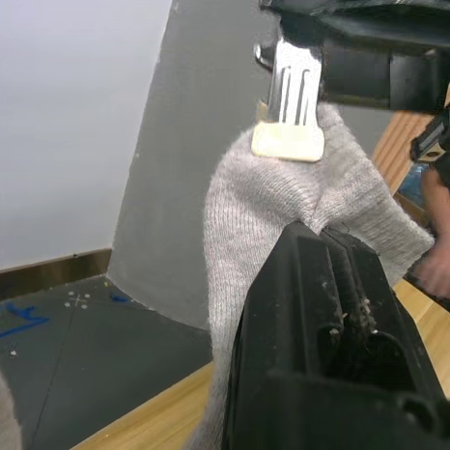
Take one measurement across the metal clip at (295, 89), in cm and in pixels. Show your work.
Actual span: about 3.1 cm
Opposite edges: (286, 158), (301, 47)
Apparent span = sqrt((301 - 286)^2 + (158 - 47)^2) = 112 px
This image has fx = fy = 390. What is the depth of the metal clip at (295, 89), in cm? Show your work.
Distance = focal length * actual span / apparent span = 390 * 3.1 / 112 = 10.8 cm
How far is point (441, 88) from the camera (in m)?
0.123
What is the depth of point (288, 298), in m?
0.063
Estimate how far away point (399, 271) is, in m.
0.110
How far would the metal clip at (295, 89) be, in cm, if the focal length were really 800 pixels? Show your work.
Distance = focal length * actual span / apparent span = 800 * 3.1 / 112 = 22.1 cm
